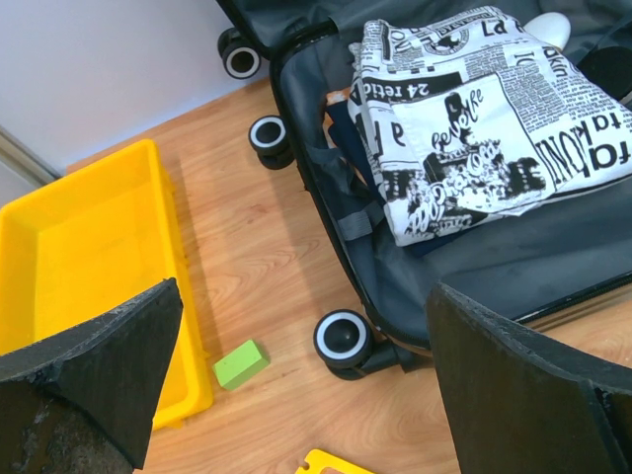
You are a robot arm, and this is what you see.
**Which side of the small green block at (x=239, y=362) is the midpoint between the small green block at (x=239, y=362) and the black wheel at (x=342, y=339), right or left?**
right

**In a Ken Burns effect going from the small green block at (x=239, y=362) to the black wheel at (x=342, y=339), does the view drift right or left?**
right

